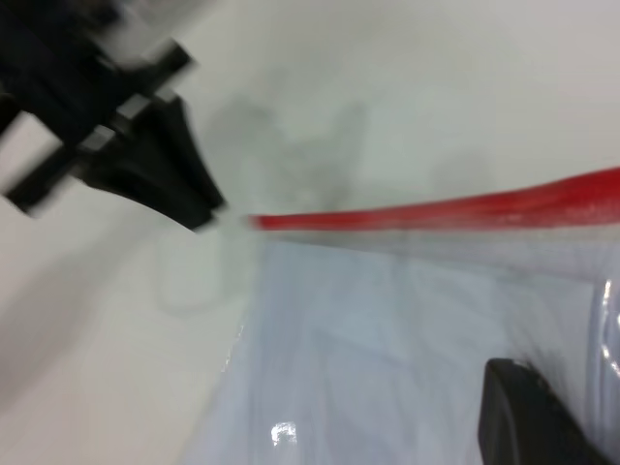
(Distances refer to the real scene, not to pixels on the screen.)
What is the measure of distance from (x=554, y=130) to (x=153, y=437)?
0.976 feet

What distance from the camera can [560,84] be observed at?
31.6cm

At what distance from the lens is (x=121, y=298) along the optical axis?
452mm

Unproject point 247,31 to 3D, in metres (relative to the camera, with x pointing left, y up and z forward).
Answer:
(0.049, 0.178, 0.512)

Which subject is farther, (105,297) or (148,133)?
(105,297)

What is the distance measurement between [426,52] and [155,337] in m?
0.27

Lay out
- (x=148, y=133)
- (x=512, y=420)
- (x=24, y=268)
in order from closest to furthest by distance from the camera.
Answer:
(x=512, y=420) → (x=148, y=133) → (x=24, y=268)

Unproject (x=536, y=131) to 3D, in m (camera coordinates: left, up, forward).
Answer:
(-0.122, 0.056, 0.313)

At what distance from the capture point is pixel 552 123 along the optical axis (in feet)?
1.01

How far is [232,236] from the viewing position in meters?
0.41

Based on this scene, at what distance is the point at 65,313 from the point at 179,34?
0.28 meters

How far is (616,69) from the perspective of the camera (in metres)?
0.30

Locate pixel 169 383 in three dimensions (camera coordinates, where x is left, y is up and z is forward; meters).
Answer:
(0.089, -0.096, 0.390)

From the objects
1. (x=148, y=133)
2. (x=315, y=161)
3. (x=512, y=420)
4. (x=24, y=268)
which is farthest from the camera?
(x=24, y=268)

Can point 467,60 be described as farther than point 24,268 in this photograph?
No

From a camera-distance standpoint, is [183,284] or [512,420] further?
[183,284]

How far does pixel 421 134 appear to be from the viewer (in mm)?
360

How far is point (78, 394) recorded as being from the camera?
1.409ft

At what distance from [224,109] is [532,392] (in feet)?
1.36

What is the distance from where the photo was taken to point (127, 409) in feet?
1.31

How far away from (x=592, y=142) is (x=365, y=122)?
14.5cm

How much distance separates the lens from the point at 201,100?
19.91 inches
